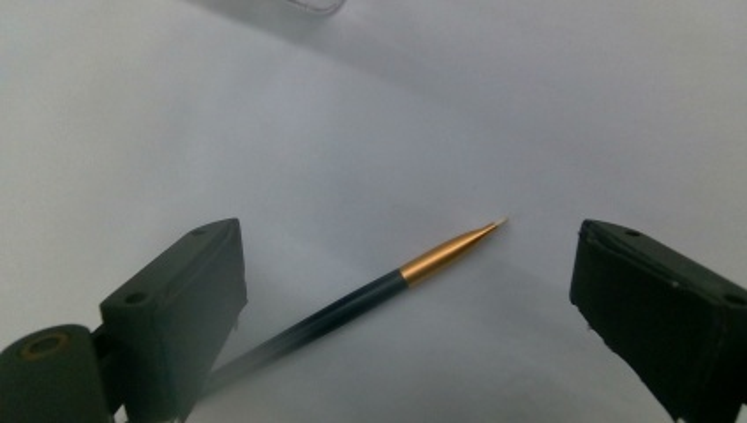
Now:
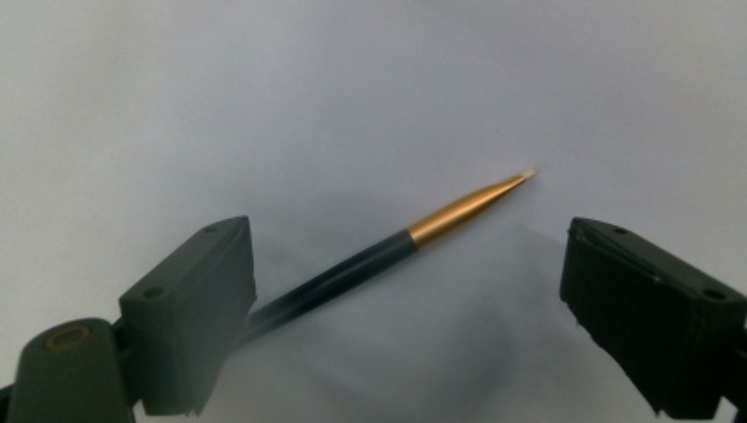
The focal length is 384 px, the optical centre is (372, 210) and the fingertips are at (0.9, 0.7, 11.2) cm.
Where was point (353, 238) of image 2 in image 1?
[338, 283]
